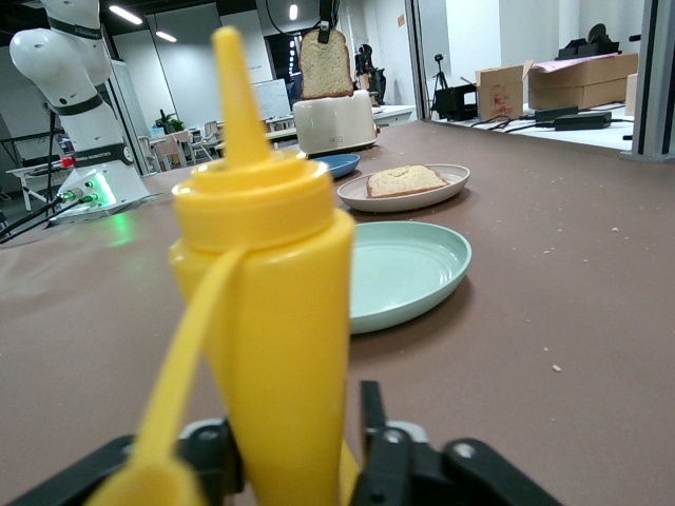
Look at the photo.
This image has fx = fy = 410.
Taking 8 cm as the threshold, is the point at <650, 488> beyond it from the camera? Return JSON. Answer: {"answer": true}
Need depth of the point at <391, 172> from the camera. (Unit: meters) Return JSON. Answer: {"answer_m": 0.676}
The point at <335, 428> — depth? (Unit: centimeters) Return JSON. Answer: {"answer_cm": 11.1}
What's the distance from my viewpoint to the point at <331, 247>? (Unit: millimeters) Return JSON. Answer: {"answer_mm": 86}
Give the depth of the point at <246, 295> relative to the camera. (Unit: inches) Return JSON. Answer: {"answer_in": 3.2}
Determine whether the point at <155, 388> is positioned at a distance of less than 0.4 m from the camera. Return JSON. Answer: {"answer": true}
